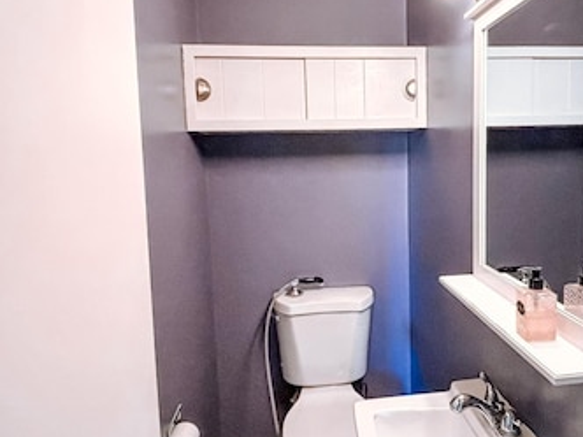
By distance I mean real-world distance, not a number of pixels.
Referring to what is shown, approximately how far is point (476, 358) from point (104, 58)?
4.05ft

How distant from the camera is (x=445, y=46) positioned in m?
1.44

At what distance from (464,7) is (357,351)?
1.47 metres

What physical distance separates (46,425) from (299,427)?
1346 millimetres

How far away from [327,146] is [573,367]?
1.47 meters

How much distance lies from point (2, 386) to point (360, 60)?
1660 millimetres

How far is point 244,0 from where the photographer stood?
6.30 ft

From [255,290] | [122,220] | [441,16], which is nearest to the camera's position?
[122,220]

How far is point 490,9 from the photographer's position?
101 centimetres

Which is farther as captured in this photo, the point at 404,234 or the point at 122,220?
the point at 404,234

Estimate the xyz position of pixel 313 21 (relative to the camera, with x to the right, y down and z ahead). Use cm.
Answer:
(12, -92, 193)

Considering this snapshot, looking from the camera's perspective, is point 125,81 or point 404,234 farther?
point 404,234

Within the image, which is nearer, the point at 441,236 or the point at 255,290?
the point at 441,236

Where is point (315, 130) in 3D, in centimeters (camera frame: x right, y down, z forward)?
(12, -39, 184)

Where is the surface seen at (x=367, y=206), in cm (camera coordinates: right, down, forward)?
(39, -7, 200)

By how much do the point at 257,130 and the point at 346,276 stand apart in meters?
0.81

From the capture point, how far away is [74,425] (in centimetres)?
56

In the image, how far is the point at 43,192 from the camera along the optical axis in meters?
0.51

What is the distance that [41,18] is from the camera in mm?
509

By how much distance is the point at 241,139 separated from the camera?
199cm

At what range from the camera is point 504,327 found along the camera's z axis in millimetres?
863

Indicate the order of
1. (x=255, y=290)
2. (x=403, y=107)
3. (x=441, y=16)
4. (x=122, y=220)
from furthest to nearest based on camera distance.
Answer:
(x=255, y=290) > (x=403, y=107) > (x=441, y=16) > (x=122, y=220)

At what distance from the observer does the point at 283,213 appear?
203 cm
